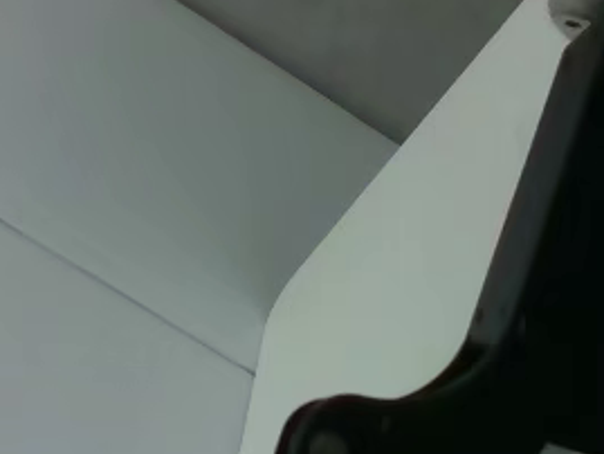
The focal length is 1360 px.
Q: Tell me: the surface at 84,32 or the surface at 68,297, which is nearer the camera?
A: the surface at 68,297
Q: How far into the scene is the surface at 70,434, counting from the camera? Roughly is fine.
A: about 732 mm
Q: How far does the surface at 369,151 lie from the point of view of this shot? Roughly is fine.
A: about 1086 mm
